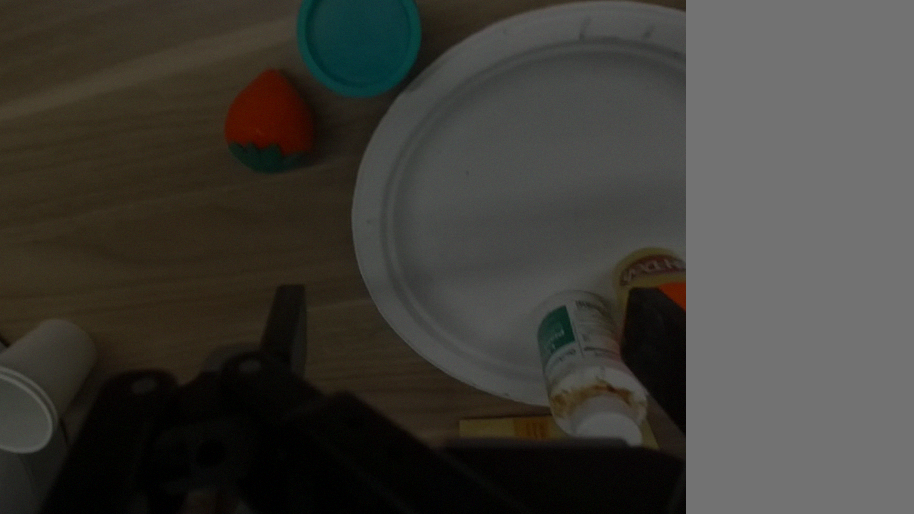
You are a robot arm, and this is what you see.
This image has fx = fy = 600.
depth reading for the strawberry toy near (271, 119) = 275 millimetres
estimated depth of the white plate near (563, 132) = 293 millimetres
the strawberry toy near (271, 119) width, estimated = 44 millimetres
